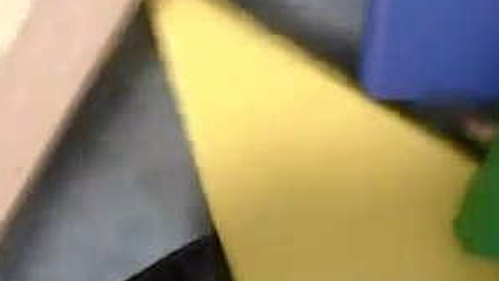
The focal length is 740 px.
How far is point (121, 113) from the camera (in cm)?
11.2
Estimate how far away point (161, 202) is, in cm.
11.8
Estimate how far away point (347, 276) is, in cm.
11.4
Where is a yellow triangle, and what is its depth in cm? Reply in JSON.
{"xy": [331, 197], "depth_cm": 10.9}
